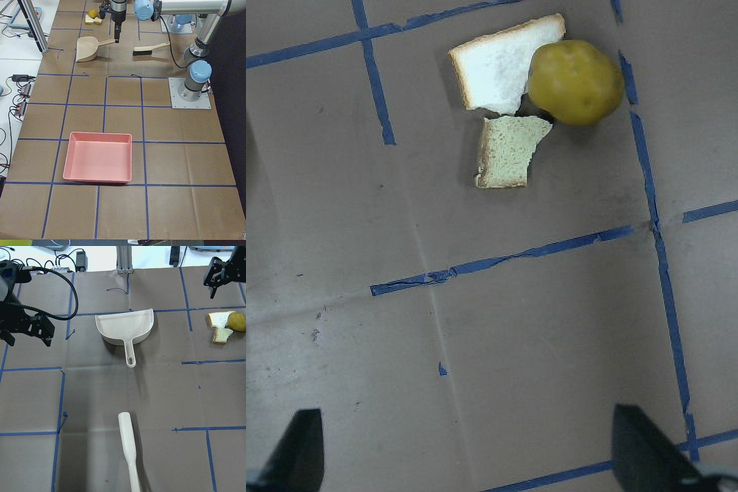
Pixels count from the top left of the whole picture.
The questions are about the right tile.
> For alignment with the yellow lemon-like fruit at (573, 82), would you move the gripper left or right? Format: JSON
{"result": "right"}
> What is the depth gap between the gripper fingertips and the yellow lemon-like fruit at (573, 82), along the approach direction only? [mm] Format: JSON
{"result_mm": 265}
